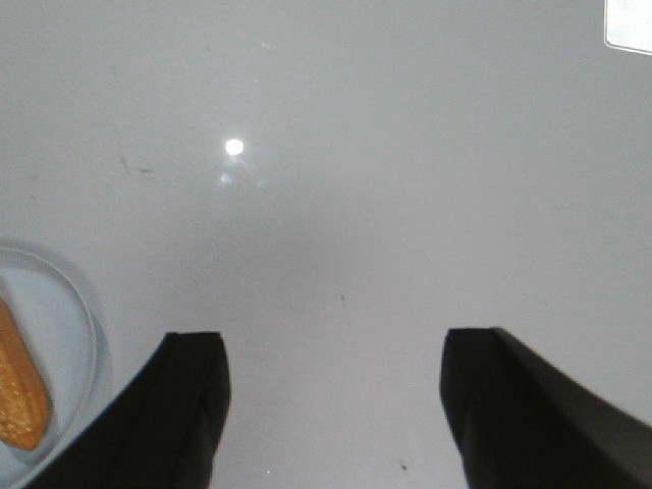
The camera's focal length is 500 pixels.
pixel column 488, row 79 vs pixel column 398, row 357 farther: Pixel column 488, row 79.
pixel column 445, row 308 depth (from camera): 402 mm.
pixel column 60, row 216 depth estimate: 411 mm.
